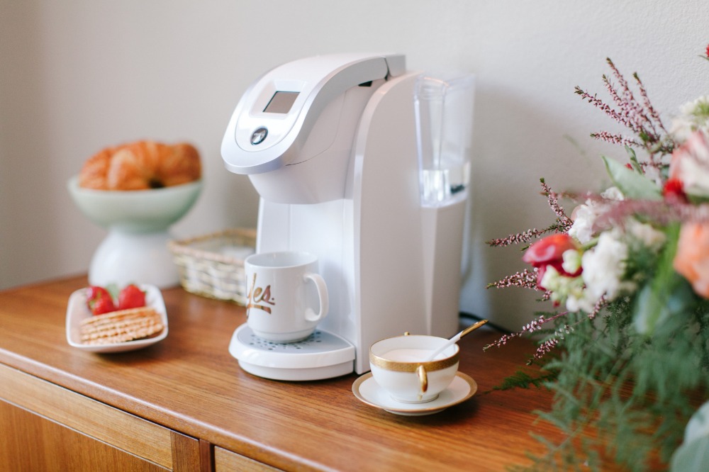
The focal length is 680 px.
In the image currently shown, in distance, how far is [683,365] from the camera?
52 centimetres

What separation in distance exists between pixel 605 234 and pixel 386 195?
1.12 ft

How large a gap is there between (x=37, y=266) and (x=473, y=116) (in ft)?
4.43

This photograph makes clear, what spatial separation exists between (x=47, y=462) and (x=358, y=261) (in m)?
0.51

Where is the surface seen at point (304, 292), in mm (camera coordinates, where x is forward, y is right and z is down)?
(847, -62, 70)

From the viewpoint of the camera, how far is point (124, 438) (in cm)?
81

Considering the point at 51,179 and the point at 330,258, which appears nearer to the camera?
the point at 330,258

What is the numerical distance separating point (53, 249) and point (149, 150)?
72cm

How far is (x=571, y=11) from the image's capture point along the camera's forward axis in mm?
899

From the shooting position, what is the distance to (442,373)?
2.32ft

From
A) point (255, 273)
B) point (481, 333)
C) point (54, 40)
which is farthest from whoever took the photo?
point (54, 40)

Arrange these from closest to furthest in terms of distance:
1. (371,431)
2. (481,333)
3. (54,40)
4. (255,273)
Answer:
(371,431)
(255,273)
(481,333)
(54,40)

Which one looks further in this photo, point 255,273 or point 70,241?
point 70,241

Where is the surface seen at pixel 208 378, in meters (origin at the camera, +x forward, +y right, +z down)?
(0.84, -0.18, 0.18)

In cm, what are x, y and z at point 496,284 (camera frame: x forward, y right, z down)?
(73, 15, 5)

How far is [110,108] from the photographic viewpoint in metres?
1.56

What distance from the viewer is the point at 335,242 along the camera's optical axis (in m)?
0.88

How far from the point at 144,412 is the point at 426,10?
699 millimetres

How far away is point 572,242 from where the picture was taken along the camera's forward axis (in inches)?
24.9

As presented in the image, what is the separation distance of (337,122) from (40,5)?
1.18m

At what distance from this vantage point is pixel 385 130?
0.84 meters

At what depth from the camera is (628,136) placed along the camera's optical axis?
0.88m

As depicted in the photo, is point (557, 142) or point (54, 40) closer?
point (557, 142)
